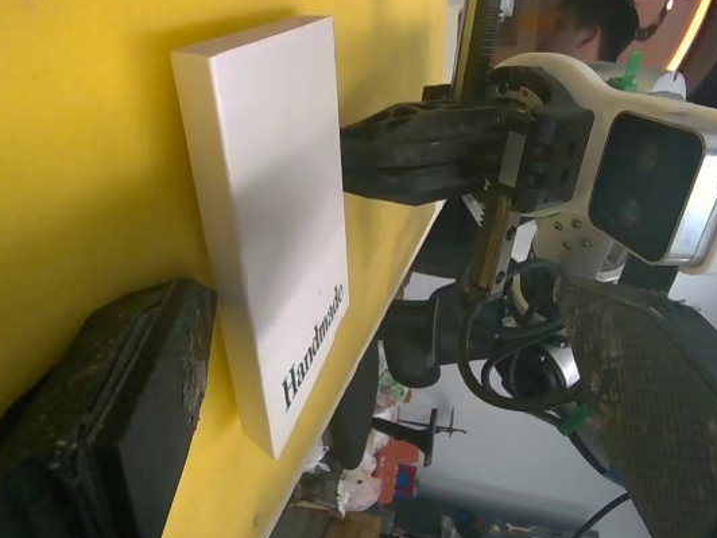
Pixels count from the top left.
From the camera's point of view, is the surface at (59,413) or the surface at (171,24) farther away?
surface at (171,24)
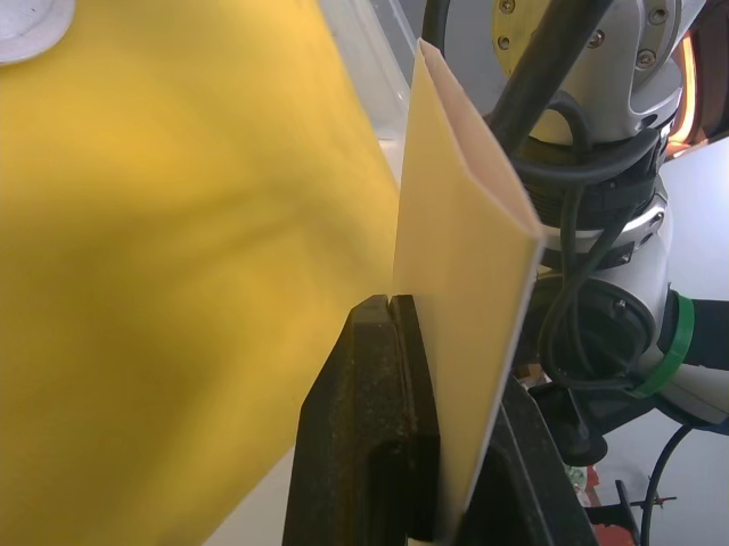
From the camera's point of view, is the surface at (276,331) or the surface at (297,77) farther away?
surface at (297,77)
